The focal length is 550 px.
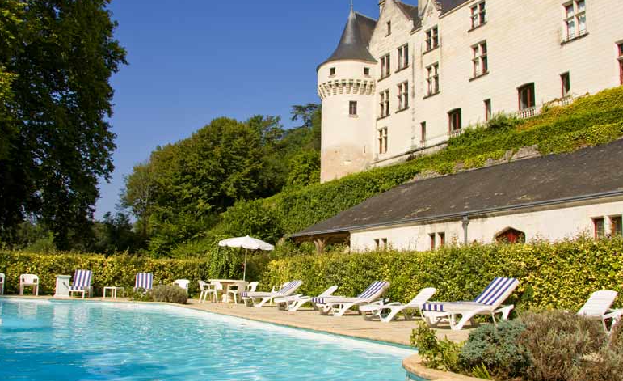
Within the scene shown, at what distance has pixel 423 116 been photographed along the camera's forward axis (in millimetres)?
38507

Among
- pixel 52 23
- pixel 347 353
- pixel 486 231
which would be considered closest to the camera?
pixel 347 353

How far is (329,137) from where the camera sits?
4326 cm

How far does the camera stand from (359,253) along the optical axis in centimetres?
1675

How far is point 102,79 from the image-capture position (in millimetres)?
25834

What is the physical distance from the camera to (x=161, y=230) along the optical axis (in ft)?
144

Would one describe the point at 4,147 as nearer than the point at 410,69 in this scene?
Yes

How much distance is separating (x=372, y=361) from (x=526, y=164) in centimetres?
1471

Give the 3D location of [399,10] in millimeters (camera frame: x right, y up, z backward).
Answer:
(6561, 13349, -41418)

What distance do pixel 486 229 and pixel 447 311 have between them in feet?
22.0

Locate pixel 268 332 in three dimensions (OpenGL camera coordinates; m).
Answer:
(-0.93, -3.10, -12.01)

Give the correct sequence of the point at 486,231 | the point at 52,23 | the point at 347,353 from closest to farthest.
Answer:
the point at 347,353, the point at 486,231, the point at 52,23

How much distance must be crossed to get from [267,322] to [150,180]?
48806 mm

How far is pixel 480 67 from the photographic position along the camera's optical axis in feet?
113

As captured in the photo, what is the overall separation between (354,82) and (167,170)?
66.0 feet

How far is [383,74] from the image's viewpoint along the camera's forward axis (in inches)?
1683

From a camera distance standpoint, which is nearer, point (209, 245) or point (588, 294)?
point (588, 294)

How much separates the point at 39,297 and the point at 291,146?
4584 centimetres

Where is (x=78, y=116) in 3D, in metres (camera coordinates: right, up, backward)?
(-10.56, 3.33, -25.28)

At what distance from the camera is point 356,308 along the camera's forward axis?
1612 cm

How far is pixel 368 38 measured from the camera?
4520cm

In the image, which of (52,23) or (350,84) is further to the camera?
(350,84)

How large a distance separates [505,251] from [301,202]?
25.2 m
